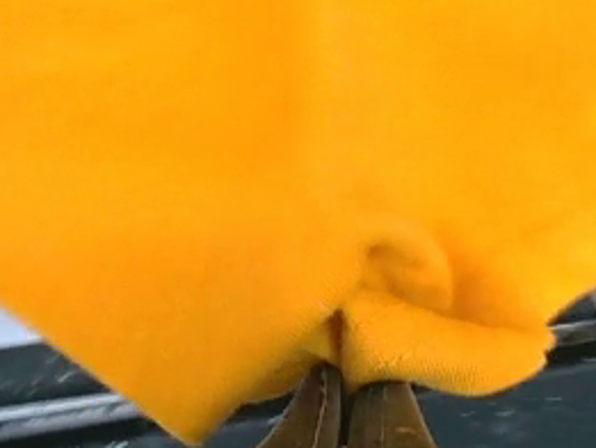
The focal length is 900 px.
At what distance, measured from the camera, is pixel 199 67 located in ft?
0.54

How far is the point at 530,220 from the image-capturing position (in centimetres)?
17.9

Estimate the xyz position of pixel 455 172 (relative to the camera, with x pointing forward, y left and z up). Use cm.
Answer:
(17.5, -3.1, 1.0)

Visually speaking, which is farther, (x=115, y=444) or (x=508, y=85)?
(x=115, y=444)

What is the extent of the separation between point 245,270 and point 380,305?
26 mm

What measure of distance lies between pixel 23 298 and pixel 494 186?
0.09 m

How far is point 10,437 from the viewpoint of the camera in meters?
0.20

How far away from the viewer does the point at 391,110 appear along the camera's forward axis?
0.17m

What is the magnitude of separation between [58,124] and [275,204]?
0.133 feet

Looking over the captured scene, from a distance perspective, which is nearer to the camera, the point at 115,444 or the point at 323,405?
the point at 323,405

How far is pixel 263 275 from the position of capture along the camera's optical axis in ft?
0.55

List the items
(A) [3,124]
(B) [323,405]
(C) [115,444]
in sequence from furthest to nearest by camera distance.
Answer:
(C) [115,444]
(A) [3,124]
(B) [323,405]

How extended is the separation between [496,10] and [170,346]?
3.49 inches

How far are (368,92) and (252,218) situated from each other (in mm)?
32

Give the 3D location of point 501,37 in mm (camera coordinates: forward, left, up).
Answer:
(170, -39, 36)

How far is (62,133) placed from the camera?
165 mm

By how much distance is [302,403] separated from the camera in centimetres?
12.3

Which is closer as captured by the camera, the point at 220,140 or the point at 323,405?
the point at 323,405

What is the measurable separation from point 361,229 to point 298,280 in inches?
0.61

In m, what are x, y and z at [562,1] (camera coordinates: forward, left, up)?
(0.169, -0.051, 0.042)

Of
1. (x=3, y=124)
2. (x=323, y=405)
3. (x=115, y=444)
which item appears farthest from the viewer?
(x=115, y=444)

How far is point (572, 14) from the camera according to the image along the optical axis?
0.17 meters

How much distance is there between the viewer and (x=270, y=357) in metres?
0.17
